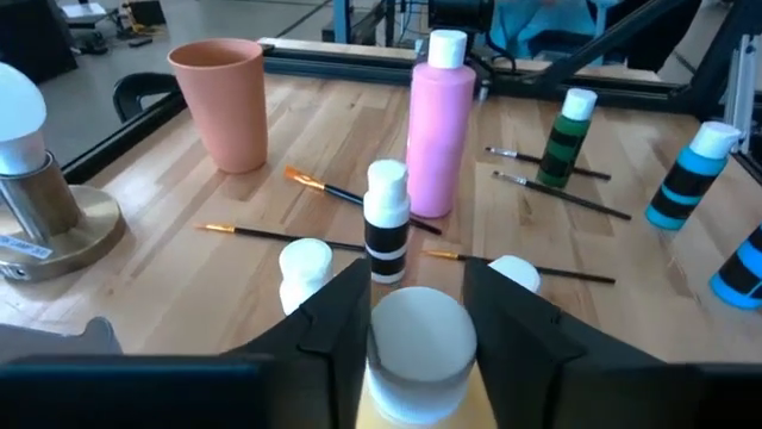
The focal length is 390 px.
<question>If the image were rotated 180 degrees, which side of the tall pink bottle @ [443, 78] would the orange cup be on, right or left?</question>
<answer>Right.</answer>
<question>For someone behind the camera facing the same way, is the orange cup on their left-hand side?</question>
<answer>Yes.</answer>
